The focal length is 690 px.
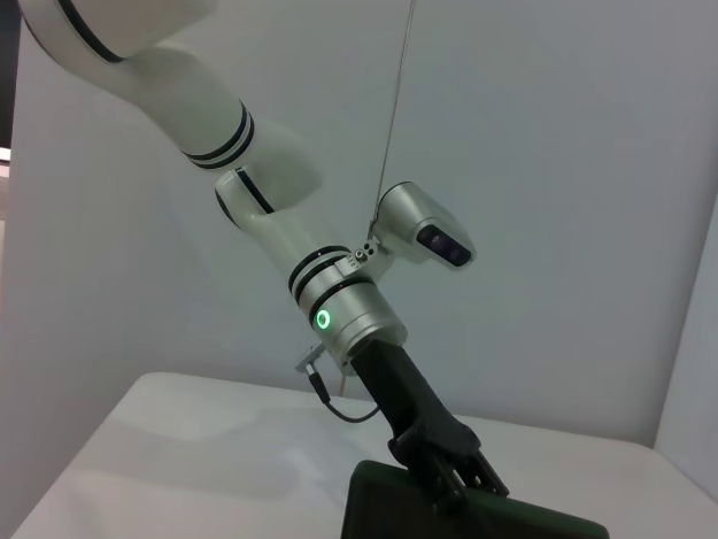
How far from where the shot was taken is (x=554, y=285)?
2.537 feet

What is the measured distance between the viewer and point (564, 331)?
783mm

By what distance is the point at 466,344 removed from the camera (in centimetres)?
77.9

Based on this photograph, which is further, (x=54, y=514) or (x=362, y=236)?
(x=362, y=236)

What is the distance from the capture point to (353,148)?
0.73m

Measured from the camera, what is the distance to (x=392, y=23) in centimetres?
71.2

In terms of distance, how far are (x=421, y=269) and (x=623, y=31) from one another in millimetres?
324

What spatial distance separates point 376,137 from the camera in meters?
0.73

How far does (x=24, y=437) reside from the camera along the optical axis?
768 millimetres

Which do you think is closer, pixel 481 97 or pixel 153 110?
pixel 153 110

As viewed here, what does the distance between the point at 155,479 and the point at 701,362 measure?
55.7 cm

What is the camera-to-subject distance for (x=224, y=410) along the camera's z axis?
2.257 feet

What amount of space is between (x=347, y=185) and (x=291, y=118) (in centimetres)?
9.0

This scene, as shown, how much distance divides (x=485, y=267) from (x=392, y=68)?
0.770 feet

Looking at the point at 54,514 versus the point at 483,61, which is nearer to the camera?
the point at 54,514

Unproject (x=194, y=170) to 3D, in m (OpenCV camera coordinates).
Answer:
(-0.170, -0.102, 0.724)

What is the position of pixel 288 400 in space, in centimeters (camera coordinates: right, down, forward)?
(-7.5, 14.1, 75.0)

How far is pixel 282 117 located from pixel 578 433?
489 mm

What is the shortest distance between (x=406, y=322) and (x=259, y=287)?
0.544 feet

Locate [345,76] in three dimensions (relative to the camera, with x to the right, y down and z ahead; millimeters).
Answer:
(-14, -199, 717)

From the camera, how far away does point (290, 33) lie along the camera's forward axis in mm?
707
